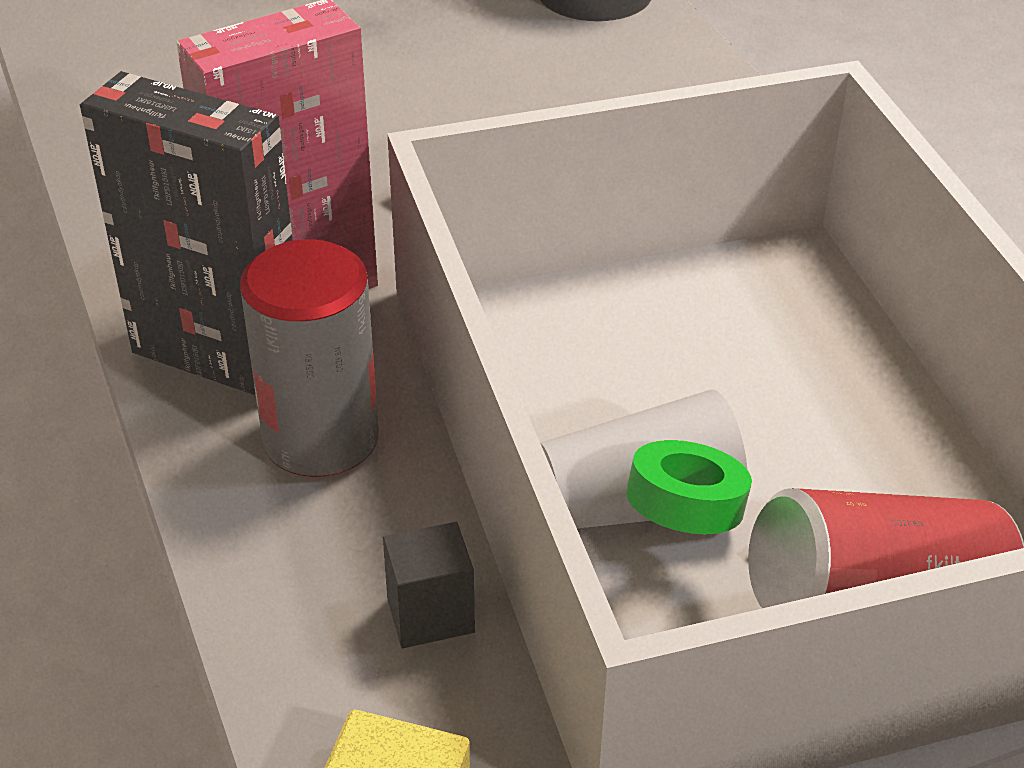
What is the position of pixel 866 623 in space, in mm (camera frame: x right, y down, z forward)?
(150, 101, 666)

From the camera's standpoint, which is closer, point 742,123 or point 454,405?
point 454,405

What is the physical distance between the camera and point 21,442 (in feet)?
5.899

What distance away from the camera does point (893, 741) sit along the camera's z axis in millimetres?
739

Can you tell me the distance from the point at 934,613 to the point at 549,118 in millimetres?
394

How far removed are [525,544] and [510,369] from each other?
211 millimetres

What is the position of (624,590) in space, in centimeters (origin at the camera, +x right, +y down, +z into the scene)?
(5.8, 10.7, 81.5)

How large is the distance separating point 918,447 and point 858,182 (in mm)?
186

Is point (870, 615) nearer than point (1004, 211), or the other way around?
point (870, 615)

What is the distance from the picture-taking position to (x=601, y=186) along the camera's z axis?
3.191 feet

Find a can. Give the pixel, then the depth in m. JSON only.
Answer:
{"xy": [311, 356], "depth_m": 0.812}

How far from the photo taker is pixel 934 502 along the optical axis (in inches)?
29.98

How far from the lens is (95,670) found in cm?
156.2

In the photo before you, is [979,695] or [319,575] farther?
[319,575]

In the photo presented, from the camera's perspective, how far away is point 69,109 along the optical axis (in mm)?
1151

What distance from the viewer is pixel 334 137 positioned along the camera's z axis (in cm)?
91.2

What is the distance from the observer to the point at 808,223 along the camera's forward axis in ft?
3.421

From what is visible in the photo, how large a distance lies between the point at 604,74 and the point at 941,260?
0.377 metres
